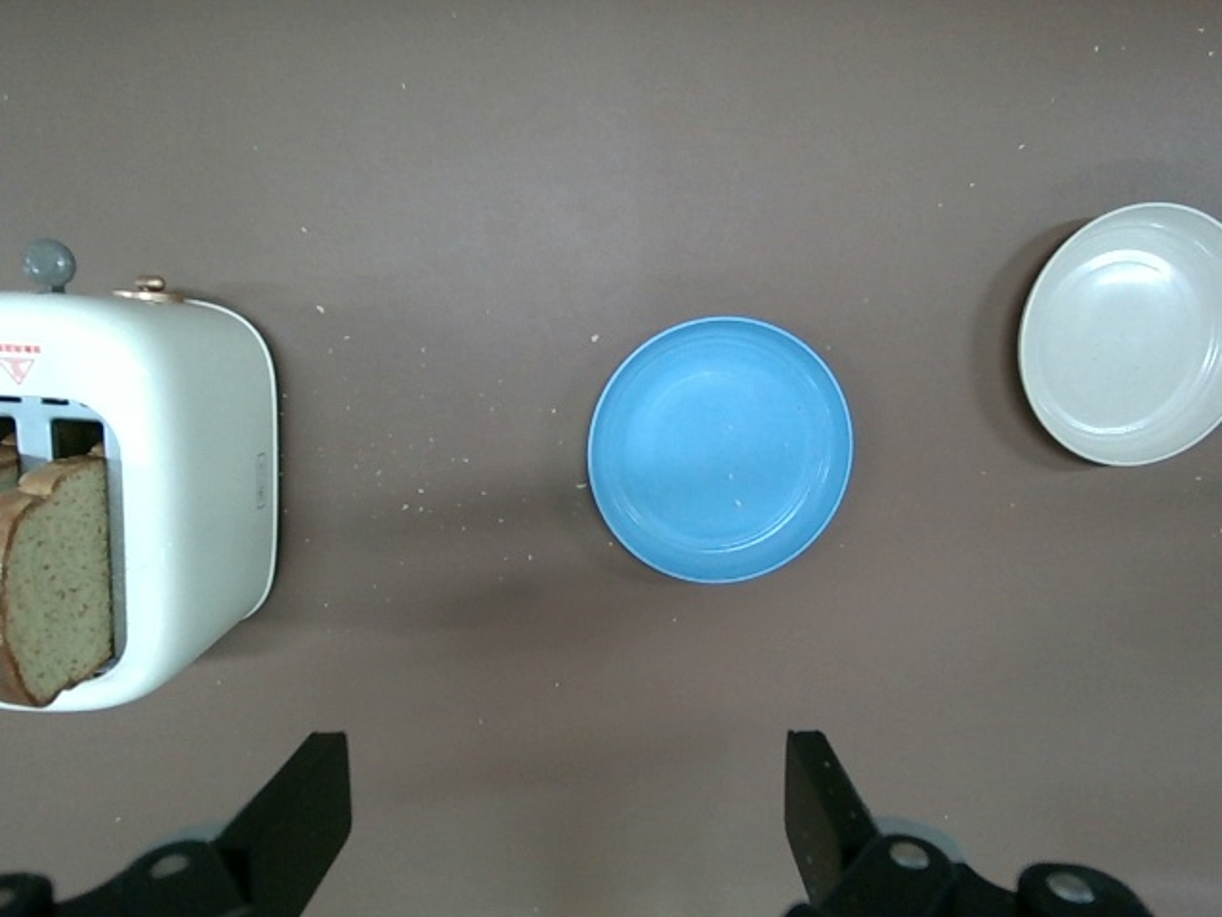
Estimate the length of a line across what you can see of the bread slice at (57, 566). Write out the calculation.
Actual span: about 11.3 cm
Edges: (57, 459), (57, 696)
Span in pixels = 696 - 459 = 237 px
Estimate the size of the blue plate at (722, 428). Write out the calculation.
Actual span: about 19.8 cm
Edges: (720, 318), (720, 581)
Span in pixels = 581 - 318 = 263 px
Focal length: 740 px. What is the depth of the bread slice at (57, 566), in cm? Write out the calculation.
Depth = focal length * actual span / span in pixels = 740 * 11.3 / 237 = 35.3 cm
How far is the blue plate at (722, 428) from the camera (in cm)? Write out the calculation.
Depth = focal length * actual span / span in pixels = 740 * 19.8 / 263 = 55.7 cm
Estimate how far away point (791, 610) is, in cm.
59.6
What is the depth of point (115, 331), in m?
0.367
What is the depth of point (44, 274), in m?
0.372
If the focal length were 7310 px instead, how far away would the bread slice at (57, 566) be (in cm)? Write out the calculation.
Depth = focal length * actual span / span in pixels = 7310 * 11.3 / 237 = 348.5 cm
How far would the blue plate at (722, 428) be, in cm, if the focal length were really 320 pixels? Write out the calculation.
Depth = focal length * actual span / span in pixels = 320 * 19.8 / 263 = 24.1 cm
